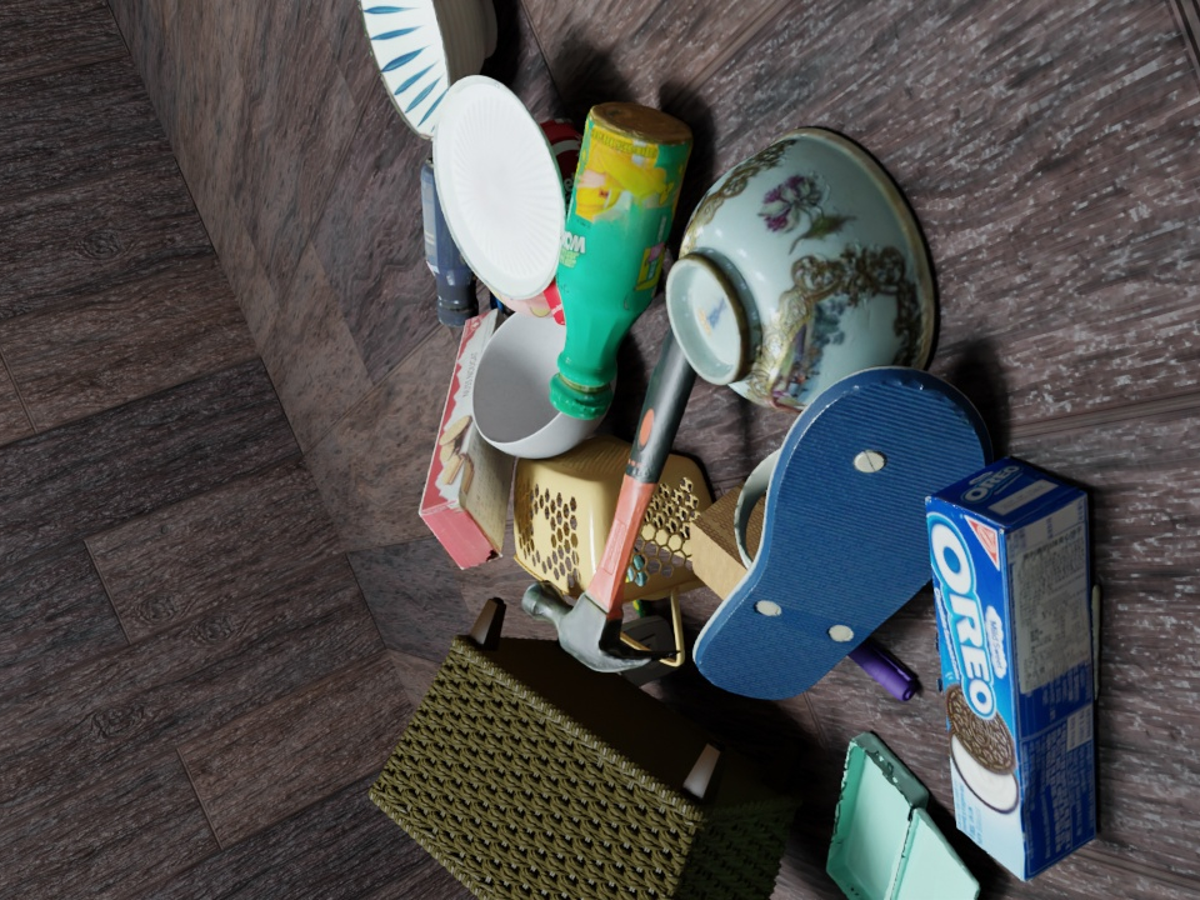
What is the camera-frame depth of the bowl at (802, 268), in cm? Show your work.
Edges: (802, 128), (802, 410)
True size across the view: about 15.4 cm
Apparent size = 410 - 128 = 282 px
Focal length: about 1150 px
Depth = focal length * true size / apparent size = 1150 * 15.4 / 282 = 62.8 cm
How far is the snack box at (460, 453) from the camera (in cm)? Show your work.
Edges: (494, 308), (456, 566)
True size across the view: about 23.1 cm
Apparent size = sqrt((494 - 456)^2 + (566 - 308)^2) = 261 px
Depth = focal length * true size / apparent size = 1150 * 23.1 / 261 = 101.8 cm
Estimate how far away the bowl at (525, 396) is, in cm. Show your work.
Edges: (533, 316), (533, 459)
True size across the view: about 11.8 cm
Apparent size = 459 - 316 = 143 px
Depth = focal length * true size / apparent size = 1150 * 11.8 / 143 = 94.9 cm
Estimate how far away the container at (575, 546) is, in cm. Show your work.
Edges: (520, 460), (680, 664)
True size across the view: about 21.5 cm
Apparent size = sqrt((680 - 520)^2 + (664 - 460)^2) = 259 px
Depth = focal length * true size / apparent size = 1150 * 21.5 / 259 = 95.5 cm
